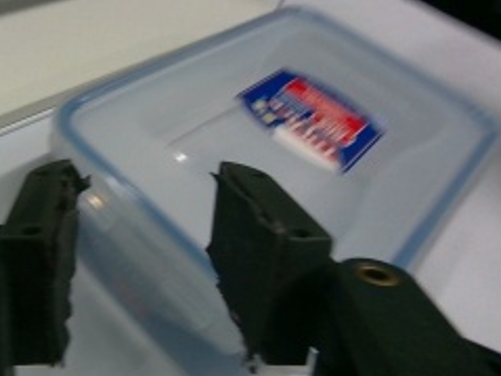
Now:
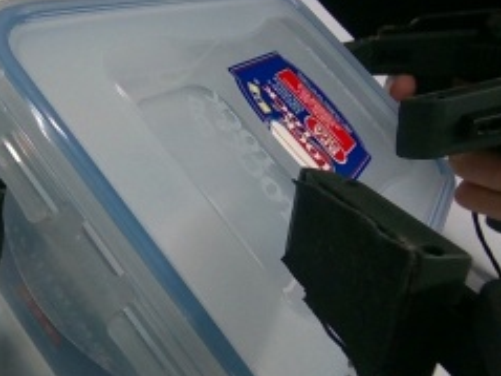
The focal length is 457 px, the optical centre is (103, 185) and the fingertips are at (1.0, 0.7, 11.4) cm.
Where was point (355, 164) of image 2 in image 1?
[363, 143]
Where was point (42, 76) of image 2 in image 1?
[97, 142]
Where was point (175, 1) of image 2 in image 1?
[193, 53]
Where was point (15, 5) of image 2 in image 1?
[74, 97]
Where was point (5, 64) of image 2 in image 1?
[71, 138]
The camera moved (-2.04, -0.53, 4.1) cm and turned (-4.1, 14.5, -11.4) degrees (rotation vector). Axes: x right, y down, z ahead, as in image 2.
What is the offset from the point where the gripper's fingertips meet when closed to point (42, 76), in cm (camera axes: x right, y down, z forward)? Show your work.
Same point in image 1: (97, 142)
Lens distortion: small
With the camera's turn undone = (97, 142) rotated by (4.1, -14.5, 11.4) degrees = (-9, 95)
Disparity in x = -9 - 42 = -51 px
Pixels from centre = -9 - 103 = -112 px
Depth = (focal length * move right - pixels from centre * move ahead) / disparity = (457 * (-2.04) - (-112) * 4.1) / (-51) = (-932.28 - (-459.2)) / (-51) = -473.08 / (-51) = 9.3 cm
Right of the camera = (x - centre x) * depth / focal length = (42 - 103) * 9.3 / 457 = -1.2 cm
Down from the camera = (y - centre y) * depth / focal length = (76 - 185) * 9.3 / 457 = -2.2 cm
Offset = (right, down, depth) - fingertips = (-1.2, -2.2, 9.3) - (1.0, 0.7, 11.4) = (-2.2, -2.9, -2.1) cm
If I closed now, would that point be between the fingertips? no
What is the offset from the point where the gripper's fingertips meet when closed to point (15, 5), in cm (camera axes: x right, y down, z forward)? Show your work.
Same point in image 1: (74, 97)
Lens distortion: small
With the camera's turn undone = (74, 97) rotated by (4.1, -14.5, 11.4) degrees = (-24, 42)
Disparity in x = -24 - 15 = -39 px
Pixels from centre = -24 - 103 = -127 px
Depth = (focal length * move right - pixels from centre * move ahead) / disparity = (457 * (-2.04) - (-127) * 4.1) / (-39) = (-932.28 - (-520.7)) / (-39) = -411.58 / (-39) = 10.6 cm
Right of the camera = (x - centre x) * depth / focal length = (15 - 103) * 10.6 / 457 = -2.0 cm
Down from the camera = (y - centre y) * depth / focal length = (5 - 185) * 10.6 / 457 = -4.2 cm
Offset = (right, down, depth) - fingertips = (-2.0, -4.2, 10.6) - (1.0, 0.7, 11.4) = (-3.0, -4.9, -0.8) cm
If I closed now, would that point be between the fingertips? no
